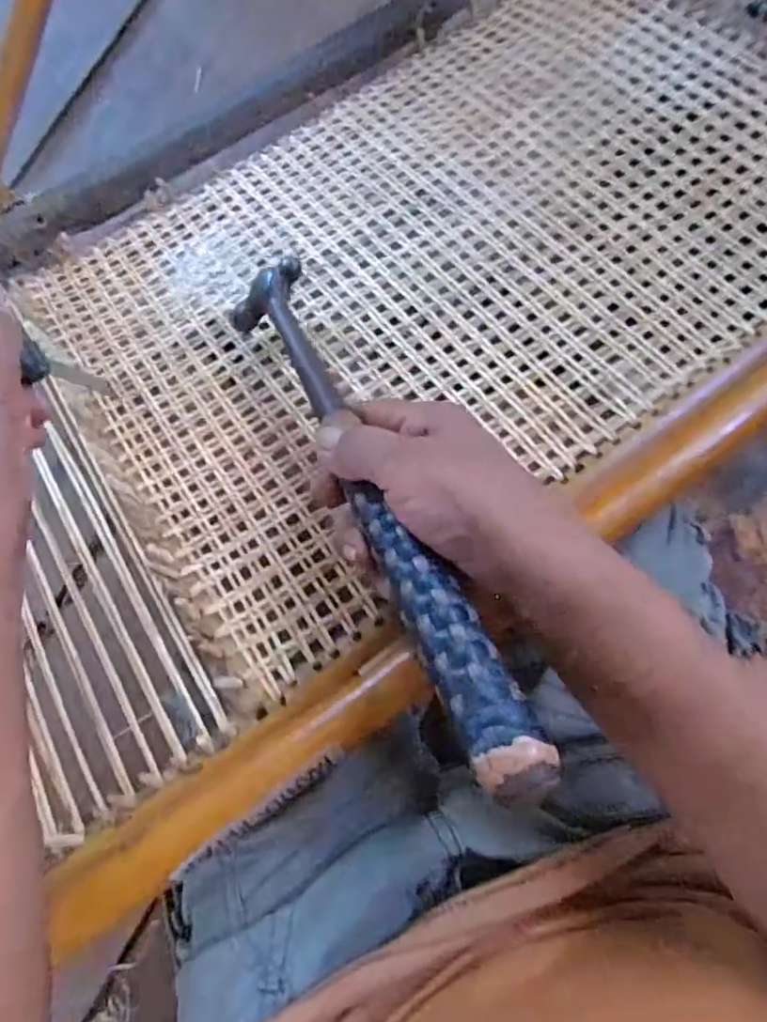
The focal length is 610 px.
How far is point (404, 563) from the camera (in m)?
0.27
